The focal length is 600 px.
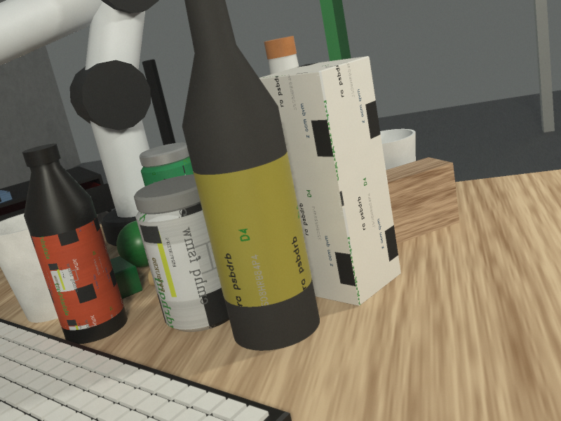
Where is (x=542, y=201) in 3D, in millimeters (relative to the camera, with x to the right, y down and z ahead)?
(295, -10, 681)

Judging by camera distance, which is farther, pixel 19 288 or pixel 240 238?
pixel 19 288

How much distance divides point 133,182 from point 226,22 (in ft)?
1.373

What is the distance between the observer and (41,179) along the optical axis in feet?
1.748

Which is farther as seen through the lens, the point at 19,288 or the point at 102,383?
the point at 19,288

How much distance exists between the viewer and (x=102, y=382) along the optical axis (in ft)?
1.500

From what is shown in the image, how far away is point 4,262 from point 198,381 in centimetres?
26.9

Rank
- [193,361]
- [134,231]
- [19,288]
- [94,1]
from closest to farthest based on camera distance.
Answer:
[193,361], [19,288], [134,231], [94,1]

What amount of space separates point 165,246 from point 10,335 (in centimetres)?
19.1

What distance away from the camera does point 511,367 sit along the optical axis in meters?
0.406

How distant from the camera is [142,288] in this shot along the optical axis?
2.188 ft

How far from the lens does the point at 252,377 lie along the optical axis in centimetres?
45.5

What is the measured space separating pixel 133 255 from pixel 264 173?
310 mm

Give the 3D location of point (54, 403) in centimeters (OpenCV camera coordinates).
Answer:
(-16.6, 14.1, 44.3)

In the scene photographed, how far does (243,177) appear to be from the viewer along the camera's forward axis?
445 mm

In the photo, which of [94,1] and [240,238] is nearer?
[240,238]

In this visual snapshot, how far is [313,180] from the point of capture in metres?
0.514

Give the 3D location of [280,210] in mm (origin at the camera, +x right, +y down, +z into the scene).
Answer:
(0, 0, 462)

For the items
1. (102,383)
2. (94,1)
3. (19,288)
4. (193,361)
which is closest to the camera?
(102,383)

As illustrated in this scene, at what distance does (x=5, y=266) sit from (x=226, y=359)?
0.273 metres

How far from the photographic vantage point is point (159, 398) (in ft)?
1.384

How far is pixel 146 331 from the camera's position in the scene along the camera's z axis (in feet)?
1.851

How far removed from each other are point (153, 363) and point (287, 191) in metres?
0.185
